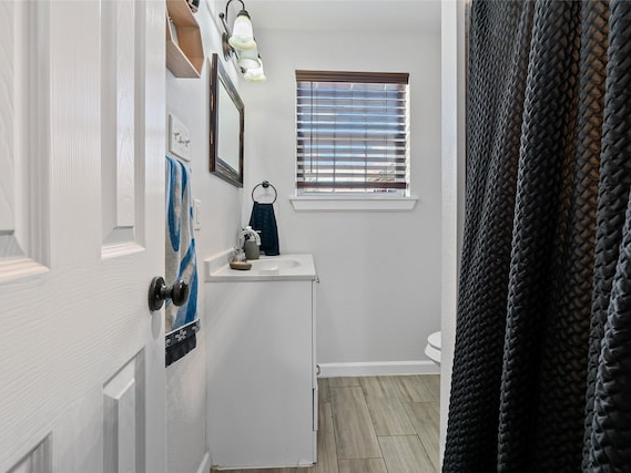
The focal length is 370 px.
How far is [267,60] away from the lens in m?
2.54

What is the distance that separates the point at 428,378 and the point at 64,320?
2525 mm

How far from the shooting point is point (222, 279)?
5.30 ft

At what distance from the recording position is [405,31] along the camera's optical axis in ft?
8.36

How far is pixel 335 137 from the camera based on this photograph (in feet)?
8.62

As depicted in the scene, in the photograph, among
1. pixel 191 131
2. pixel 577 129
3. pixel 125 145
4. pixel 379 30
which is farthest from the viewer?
pixel 379 30

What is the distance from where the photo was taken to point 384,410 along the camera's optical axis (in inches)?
83.4

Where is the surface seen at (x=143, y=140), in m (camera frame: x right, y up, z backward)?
(-0.31, 0.17, -0.67)

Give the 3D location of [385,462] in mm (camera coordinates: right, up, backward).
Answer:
(316, -1021, -1666)

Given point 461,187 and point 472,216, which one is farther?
point 461,187

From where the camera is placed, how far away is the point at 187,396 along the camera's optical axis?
4.43 feet

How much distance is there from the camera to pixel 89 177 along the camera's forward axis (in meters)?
0.50

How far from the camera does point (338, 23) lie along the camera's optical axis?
96.7 inches

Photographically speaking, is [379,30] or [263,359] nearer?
[263,359]

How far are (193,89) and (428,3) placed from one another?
168 centimetres

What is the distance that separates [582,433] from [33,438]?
592 millimetres

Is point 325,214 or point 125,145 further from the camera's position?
point 325,214

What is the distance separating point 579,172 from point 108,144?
2.05 feet

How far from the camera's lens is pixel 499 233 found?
539mm

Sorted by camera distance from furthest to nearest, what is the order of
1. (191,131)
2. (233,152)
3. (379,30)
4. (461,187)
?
(379,30) > (233,152) > (191,131) > (461,187)

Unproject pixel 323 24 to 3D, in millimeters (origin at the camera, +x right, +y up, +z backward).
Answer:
(53, 1411, -2470)

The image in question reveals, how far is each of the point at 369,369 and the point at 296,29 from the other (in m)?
2.40

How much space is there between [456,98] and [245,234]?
1.58m
